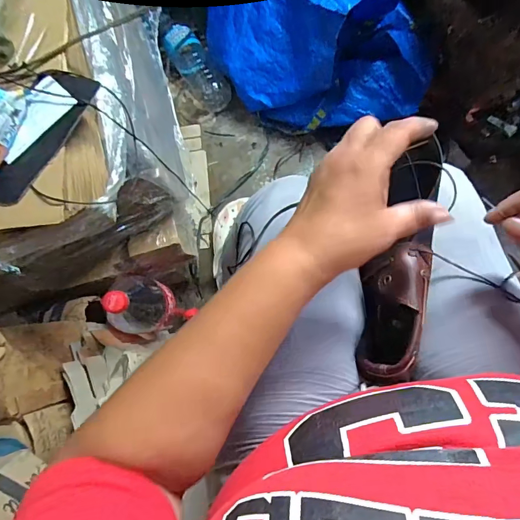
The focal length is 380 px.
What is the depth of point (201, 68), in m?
0.819
